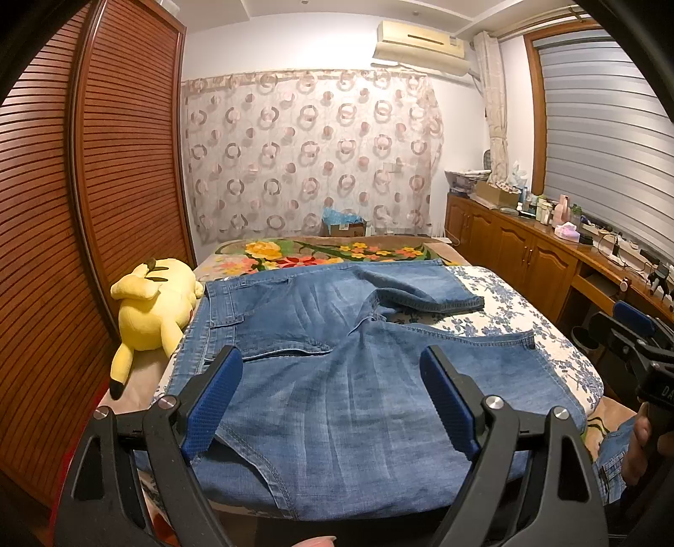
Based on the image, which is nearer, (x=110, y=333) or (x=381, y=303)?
(x=381, y=303)

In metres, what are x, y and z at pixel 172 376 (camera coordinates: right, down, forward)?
(-0.208, 0.124, 0.281)

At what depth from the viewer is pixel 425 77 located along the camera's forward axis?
1605mm

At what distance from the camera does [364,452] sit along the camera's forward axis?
197 mm

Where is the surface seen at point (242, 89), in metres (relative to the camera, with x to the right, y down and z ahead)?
(-0.705, -1.555, 1.580)

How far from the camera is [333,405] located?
23.8 cm

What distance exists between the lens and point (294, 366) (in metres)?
0.285

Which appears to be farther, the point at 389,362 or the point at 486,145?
the point at 486,145

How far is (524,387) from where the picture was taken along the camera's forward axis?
248 mm

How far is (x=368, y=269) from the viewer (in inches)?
21.21

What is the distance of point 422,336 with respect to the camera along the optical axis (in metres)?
0.316

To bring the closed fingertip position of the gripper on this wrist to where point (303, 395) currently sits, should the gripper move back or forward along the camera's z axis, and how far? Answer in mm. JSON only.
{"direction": "forward", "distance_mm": 109}

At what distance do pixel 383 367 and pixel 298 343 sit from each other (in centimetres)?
11.0

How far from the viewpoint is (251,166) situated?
6.198ft

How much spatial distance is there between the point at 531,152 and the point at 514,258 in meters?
0.916

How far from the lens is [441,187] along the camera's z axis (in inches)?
82.23

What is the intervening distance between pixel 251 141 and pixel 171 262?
1477 mm

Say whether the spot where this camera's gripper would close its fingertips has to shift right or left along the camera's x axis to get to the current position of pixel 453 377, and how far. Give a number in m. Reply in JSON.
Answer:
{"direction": "right", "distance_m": 0.045}

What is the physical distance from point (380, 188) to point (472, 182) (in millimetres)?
791

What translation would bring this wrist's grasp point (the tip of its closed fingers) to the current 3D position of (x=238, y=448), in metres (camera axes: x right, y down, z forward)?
(-0.077, 0.106, 0.048)

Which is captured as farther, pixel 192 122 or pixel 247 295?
pixel 192 122

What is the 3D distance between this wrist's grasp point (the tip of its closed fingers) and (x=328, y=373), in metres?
0.153

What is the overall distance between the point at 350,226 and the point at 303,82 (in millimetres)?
1266

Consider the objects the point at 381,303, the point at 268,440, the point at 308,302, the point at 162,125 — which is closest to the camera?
the point at 268,440

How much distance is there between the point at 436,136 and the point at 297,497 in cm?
242.2

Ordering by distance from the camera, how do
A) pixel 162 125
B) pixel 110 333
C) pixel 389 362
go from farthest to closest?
pixel 162 125 → pixel 110 333 → pixel 389 362

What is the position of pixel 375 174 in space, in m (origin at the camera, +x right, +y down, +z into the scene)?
(0.372, -0.895, 2.012)
